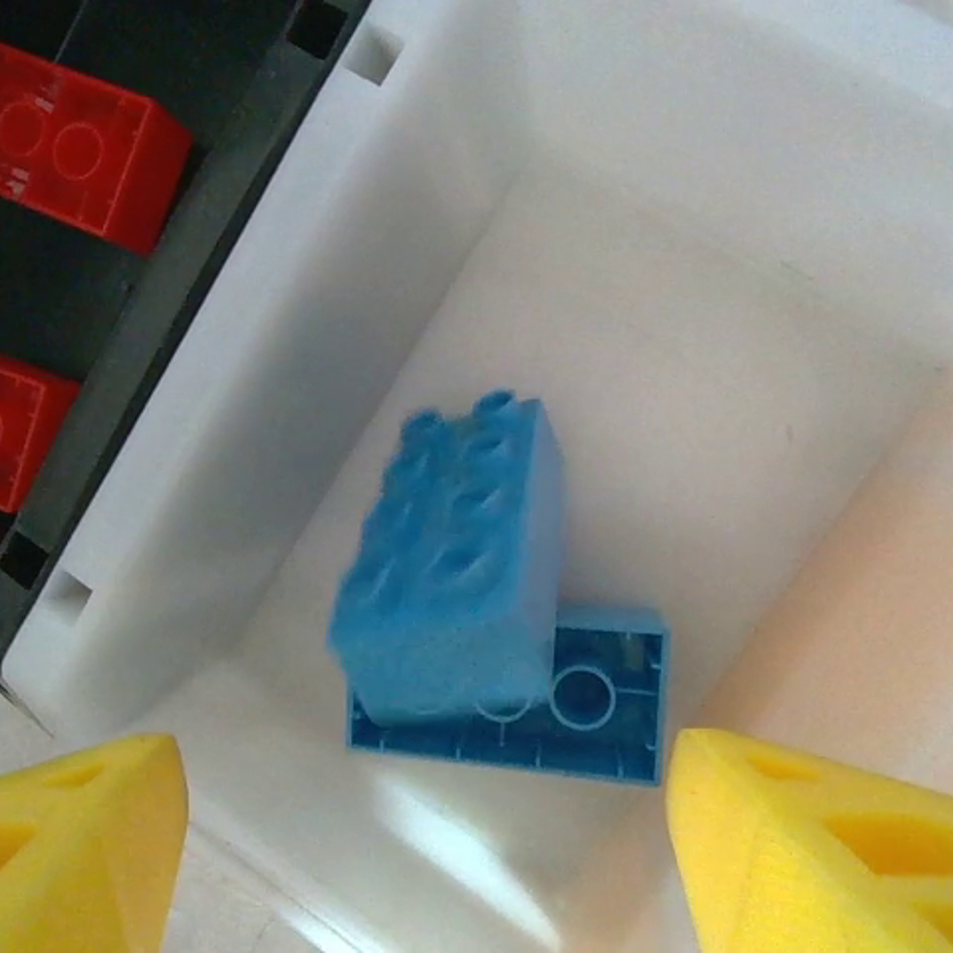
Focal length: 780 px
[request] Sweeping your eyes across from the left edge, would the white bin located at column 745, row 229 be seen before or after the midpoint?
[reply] After.
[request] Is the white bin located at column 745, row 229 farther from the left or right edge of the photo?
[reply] Left.
